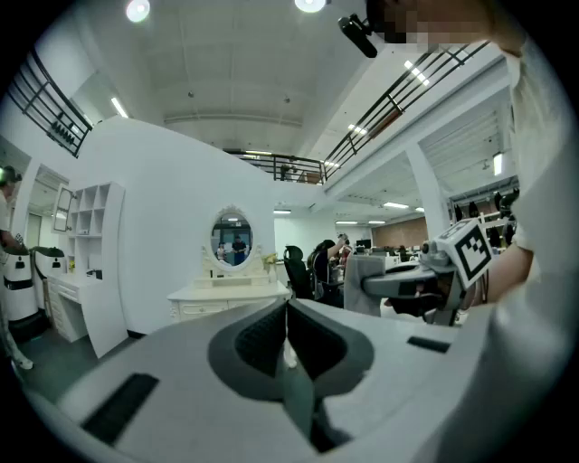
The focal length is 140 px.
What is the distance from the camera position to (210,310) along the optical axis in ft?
2.78

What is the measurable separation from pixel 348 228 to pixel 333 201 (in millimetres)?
1870

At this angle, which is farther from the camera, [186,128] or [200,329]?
[186,128]

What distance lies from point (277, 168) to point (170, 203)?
3.02 meters

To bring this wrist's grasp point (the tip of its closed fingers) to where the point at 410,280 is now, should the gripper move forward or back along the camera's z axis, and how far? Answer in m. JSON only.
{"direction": "forward", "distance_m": 0.019}

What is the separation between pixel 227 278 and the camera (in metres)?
1.21

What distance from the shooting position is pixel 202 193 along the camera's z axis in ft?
4.38

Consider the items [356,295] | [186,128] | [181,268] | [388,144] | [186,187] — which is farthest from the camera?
[186,128]

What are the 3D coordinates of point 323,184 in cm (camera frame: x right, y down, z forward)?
(95.8, -137.5, 372.6)

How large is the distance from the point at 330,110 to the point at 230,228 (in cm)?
381.7

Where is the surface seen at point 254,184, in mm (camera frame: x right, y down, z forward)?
(-420, -560, 1546)

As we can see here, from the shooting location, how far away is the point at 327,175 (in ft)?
12.57

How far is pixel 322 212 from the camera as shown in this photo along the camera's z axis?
487.2cm

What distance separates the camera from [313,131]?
3.75 metres

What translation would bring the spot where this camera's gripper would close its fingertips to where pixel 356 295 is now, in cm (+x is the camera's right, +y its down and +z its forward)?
(9.2, 4.1, 7.1)

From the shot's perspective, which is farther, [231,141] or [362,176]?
[231,141]

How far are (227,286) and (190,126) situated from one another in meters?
5.60

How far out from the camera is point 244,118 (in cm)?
364.9

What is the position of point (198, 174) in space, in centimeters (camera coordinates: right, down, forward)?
(-107.2, -68.0, 135.6)

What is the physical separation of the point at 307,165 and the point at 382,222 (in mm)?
3820

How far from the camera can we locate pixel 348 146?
296.3cm

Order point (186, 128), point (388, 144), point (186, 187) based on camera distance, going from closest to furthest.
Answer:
point (186, 187) → point (388, 144) → point (186, 128)

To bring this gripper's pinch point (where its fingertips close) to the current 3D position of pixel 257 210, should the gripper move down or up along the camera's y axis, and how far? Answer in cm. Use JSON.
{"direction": "up", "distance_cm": 29.7}

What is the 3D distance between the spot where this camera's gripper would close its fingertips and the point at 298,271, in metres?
1.23

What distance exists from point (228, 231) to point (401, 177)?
3.70 m

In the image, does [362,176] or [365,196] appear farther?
[365,196]

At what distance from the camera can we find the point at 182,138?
1352 mm
